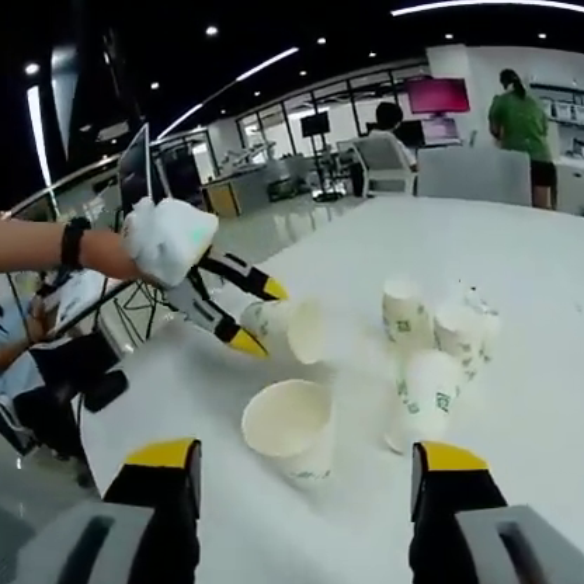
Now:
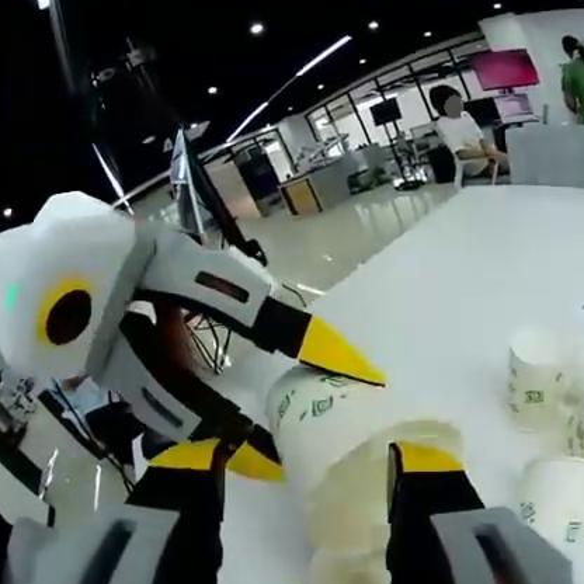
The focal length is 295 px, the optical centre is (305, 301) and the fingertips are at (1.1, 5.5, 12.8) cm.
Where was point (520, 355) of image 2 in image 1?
[388, 293]
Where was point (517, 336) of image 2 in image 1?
[389, 283]
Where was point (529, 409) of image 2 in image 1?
[401, 337]
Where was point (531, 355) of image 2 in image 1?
[397, 293]
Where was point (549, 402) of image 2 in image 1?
[416, 331]
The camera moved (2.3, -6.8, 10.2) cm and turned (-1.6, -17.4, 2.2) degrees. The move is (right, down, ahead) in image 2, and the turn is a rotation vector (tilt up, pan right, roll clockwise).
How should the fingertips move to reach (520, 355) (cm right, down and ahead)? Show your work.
Same point in image 1: (388, 293)
Lens distortion: too large to triangulate
Depth by eye ~ 18.8 cm
Right of the camera ~ 17.3 cm
Down from the camera ~ 4.3 cm
Offset = (right, down, depth) - fingertips = (17.3, 4.3, 18.8) - (1.1, 5.5, 12.8) = (16.2, -1.2, 6.0) cm
Would the fingertips close on that exact spot? no
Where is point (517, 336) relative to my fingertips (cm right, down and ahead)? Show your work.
Same point in image 1: (389, 283)
Lens distortion: too large to triangulate
Depth by eye ~ 20.5 cm
Right of the camera ~ 18.3 cm
Down from the camera ~ 3.0 cm
Offset = (right, down, depth) - fingertips = (18.3, 3.0, 20.5) - (1.1, 5.5, 12.8) = (17.2, -2.5, 7.7) cm
Would the fingertips close on that exact spot? no
